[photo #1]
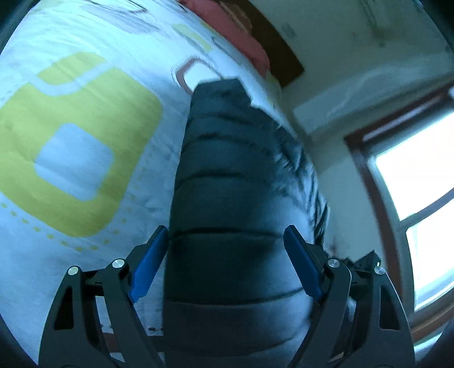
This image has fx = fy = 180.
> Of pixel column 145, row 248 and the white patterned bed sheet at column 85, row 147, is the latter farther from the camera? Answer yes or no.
Yes.
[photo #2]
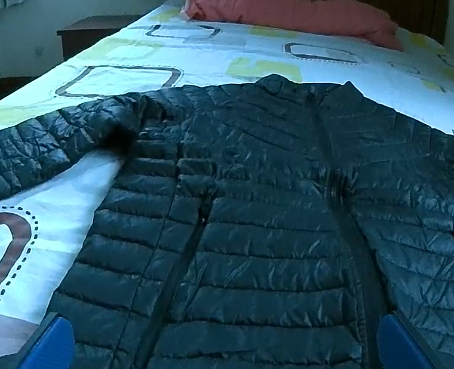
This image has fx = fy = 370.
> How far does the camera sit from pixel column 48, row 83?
About 73.4 cm.
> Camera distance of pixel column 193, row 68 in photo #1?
Its depth is about 33.9 cm.
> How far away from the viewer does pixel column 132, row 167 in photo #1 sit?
Around 15.7 cm.
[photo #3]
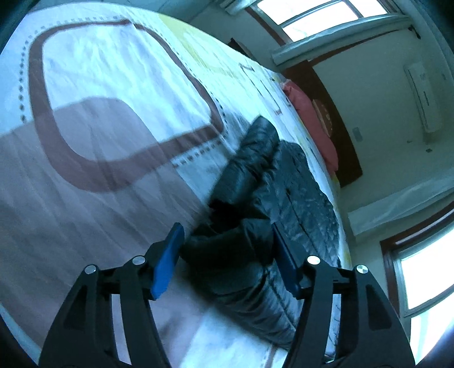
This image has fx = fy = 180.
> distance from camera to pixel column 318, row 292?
That's 5.2 cm.
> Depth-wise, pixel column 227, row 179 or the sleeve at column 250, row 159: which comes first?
Looks like pixel column 227, row 179.
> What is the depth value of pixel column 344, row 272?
Depth: 6.5 cm.
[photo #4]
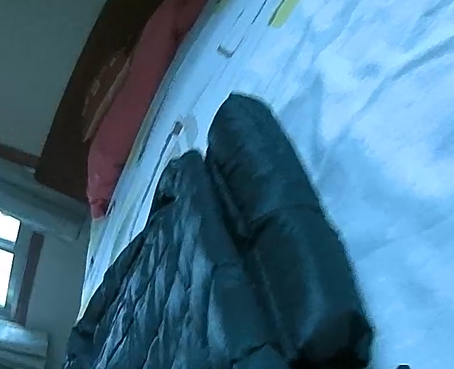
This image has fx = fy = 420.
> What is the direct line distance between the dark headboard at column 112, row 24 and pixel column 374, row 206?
approx 180.0 cm
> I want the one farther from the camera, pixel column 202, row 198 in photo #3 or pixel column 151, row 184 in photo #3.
Pixel column 202, row 198 in photo #3 sits farther back.
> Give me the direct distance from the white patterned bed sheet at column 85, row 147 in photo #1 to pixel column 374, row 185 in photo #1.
That's roughly 108.1 cm.
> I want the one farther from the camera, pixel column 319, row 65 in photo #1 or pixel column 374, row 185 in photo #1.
I think pixel column 319, row 65 in photo #1.
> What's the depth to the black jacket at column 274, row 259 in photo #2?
It's roughly 33.2 cm from the lens.
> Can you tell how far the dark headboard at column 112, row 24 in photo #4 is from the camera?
Estimated at 169.6 cm.
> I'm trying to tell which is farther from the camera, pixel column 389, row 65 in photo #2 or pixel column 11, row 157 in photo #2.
Probably pixel column 389, row 65 in photo #2.
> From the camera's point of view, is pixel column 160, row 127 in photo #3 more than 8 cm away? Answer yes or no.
Yes.
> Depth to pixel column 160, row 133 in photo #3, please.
15.6 cm.
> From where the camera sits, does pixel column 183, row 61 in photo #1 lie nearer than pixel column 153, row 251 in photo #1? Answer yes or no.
No.
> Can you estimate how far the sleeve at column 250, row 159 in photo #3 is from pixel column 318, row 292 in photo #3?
Estimated: 16.9 cm.
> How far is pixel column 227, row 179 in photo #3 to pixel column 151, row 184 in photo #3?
Roughly 7.4 cm in a straight line.
